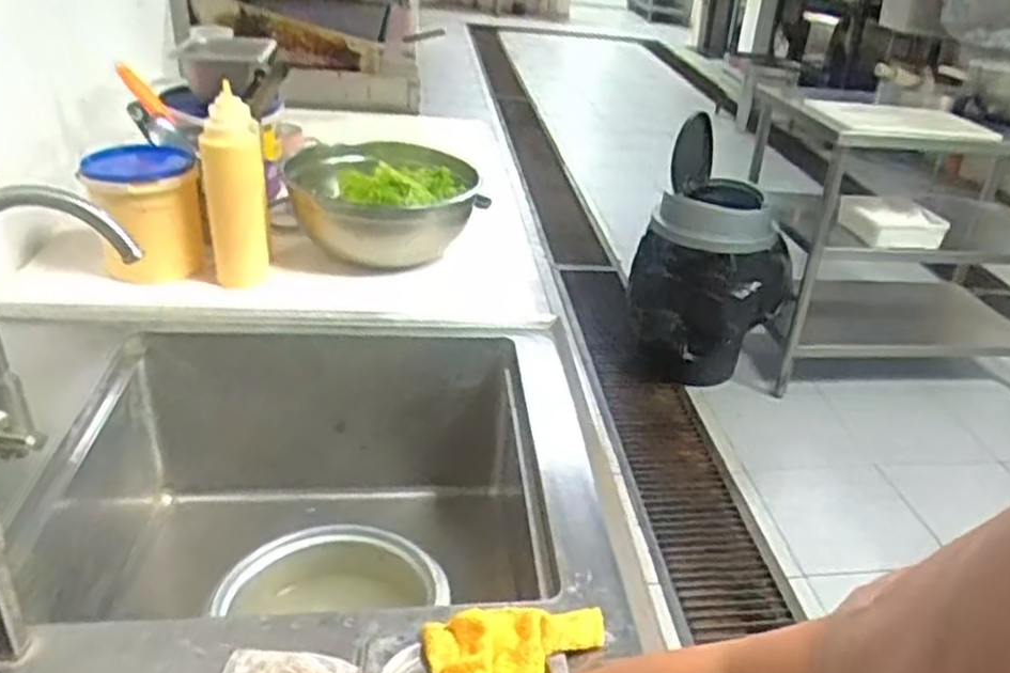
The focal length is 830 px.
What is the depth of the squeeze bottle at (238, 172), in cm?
126.8
